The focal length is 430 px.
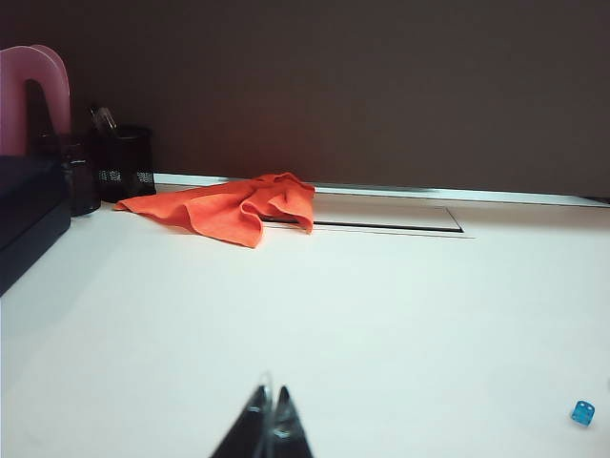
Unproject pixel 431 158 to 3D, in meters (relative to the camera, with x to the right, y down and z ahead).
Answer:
(0.190, -0.114, 0.696)

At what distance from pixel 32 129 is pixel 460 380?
66.0cm

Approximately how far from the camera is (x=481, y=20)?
1.981ft

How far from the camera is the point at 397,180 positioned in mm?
714

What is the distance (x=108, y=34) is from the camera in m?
0.624

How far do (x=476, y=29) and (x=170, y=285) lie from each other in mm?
531

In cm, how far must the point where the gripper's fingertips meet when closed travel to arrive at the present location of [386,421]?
24.3

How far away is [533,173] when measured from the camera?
703 millimetres

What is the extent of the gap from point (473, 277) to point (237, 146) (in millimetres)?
408

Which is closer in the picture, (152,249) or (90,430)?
(90,430)

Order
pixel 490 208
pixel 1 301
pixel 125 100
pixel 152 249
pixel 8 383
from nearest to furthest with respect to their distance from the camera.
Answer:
pixel 8 383 < pixel 1 301 < pixel 152 249 < pixel 125 100 < pixel 490 208

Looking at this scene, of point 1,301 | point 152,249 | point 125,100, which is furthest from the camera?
point 125,100

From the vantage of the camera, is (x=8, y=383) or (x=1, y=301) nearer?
(x=8, y=383)

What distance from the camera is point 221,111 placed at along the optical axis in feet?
2.195

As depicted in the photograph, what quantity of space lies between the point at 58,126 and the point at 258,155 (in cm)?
28.0

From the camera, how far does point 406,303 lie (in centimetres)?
44.4

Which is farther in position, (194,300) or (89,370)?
(194,300)

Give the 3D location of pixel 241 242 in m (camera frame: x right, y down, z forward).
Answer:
(-0.091, 0.016, 0.548)

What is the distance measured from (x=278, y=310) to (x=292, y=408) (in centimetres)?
12.1

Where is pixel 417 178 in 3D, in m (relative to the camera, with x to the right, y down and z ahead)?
(0.172, -0.084, 0.713)

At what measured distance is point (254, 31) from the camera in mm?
616

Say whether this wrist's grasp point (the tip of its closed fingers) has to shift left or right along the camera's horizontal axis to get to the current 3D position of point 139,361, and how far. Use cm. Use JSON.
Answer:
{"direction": "left", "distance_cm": 13.1}

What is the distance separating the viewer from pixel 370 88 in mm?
647

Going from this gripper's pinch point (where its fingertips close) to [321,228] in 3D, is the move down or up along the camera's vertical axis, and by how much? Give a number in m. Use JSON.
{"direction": "up", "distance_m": 0.040}

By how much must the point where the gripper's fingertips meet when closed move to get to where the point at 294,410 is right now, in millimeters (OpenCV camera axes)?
(-4, 92, 218)

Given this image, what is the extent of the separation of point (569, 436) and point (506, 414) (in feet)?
0.137

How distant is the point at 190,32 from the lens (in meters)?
0.619
